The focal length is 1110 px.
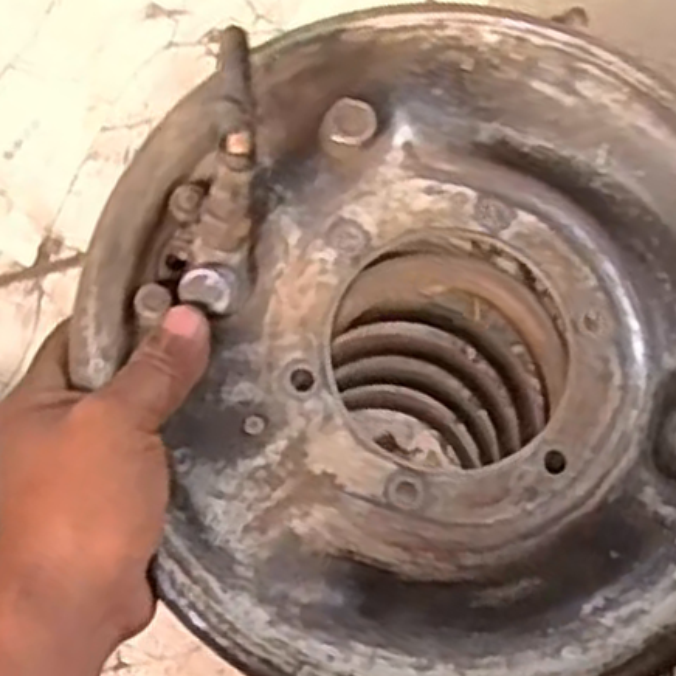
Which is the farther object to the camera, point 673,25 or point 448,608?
point 673,25

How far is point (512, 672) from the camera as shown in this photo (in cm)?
38.8

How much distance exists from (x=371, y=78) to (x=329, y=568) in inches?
7.49

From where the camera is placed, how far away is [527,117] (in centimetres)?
46.3

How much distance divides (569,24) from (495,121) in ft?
1.28

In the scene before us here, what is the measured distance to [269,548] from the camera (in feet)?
1.32

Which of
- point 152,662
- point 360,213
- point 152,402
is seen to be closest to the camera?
point 152,402

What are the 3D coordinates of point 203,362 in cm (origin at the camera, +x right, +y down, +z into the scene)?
(-4.9, 0.9, 41.1)

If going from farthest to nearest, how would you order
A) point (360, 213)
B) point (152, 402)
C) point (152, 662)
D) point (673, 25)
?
point (673, 25)
point (152, 662)
point (360, 213)
point (152, 402)

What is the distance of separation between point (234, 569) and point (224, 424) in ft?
0.18

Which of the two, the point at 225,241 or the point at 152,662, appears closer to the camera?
the point at 225,241

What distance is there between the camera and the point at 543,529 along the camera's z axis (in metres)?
0.41

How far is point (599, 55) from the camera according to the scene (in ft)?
1.47

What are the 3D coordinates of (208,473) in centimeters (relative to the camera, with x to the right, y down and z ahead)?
(-4.8, 5.0, 40.6)

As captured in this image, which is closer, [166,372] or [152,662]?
[166,372]

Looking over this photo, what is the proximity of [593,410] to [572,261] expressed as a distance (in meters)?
0.06

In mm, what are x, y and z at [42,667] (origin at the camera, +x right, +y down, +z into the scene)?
(-93, 103, 341)

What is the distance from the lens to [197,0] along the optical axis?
827 mm

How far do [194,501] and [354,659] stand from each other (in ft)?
0.27

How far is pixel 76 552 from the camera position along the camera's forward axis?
0.35 metres

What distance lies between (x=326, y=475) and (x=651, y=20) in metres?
0.54

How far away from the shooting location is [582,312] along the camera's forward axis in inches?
16.91

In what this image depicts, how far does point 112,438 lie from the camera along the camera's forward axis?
14.61 inches
